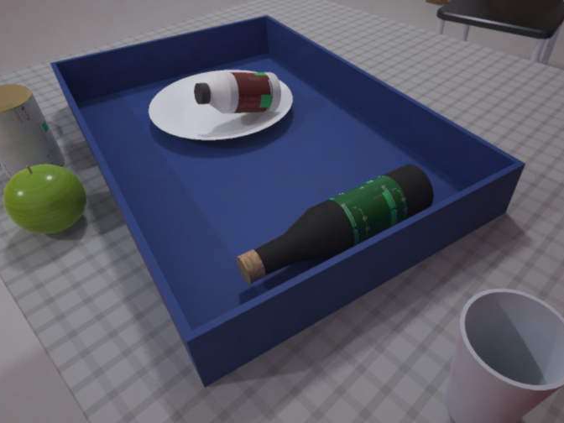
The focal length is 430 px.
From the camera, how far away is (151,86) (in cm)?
80.3

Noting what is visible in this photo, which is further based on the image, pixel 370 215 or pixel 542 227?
pixel 542 227

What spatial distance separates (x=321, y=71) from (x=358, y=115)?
118 millimetres

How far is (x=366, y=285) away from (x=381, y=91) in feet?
1.07

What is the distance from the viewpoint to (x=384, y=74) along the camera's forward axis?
805mm

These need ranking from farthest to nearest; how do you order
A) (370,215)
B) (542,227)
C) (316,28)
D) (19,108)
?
(316,28)
(19,108)
(542,227)
(370,215)

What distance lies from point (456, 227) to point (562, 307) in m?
0.13

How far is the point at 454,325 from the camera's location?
40.1cm

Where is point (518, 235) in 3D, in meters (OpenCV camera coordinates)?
(0.278, 0.028, 0.481)

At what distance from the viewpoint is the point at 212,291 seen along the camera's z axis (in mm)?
448

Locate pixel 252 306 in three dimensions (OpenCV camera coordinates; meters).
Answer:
(-0.023, 0.076, 0.344)

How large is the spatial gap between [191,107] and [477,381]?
60.8 cm

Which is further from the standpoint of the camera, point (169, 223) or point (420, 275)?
point (169, 223)

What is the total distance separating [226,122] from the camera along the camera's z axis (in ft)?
2.25

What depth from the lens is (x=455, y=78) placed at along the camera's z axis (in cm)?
78.0

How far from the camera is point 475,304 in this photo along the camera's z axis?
0.30 metres

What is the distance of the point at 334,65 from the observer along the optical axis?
702 mm
